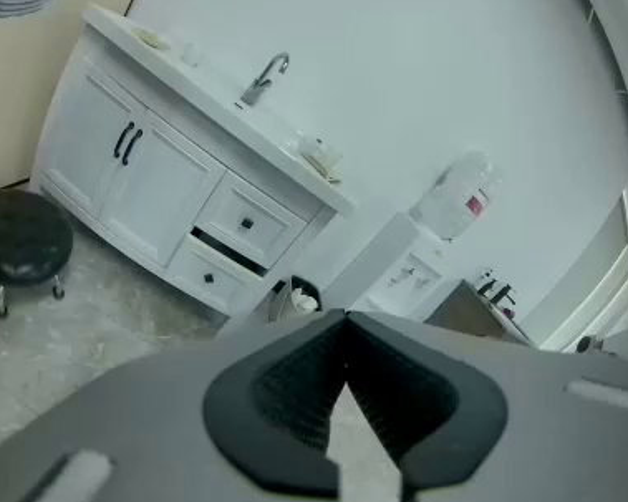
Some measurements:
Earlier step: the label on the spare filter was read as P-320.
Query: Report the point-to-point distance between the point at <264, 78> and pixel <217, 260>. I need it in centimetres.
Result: 72.1 centimetres
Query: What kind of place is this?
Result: An indoor room with a washing area
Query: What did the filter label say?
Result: The filter label said P-320.
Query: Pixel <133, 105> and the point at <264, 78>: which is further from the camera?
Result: The point at <264, 78>
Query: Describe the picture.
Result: A tilted view past a dark gripper shows a white sink cabinet with a tap, a water dispenser with a bottle on top, a bin and a round black stool.
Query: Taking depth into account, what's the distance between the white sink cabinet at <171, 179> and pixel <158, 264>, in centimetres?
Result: 32.3 centimetres
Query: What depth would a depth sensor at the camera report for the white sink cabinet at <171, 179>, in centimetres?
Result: 67.7 centimetres
